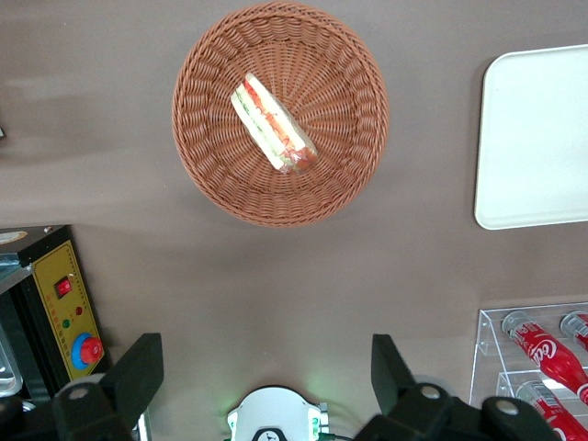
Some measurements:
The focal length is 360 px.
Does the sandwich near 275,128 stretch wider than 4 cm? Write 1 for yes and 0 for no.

1

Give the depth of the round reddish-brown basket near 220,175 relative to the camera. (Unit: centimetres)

53.7

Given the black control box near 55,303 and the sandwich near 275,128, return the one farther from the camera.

black control box

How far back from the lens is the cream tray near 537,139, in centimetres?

54.2

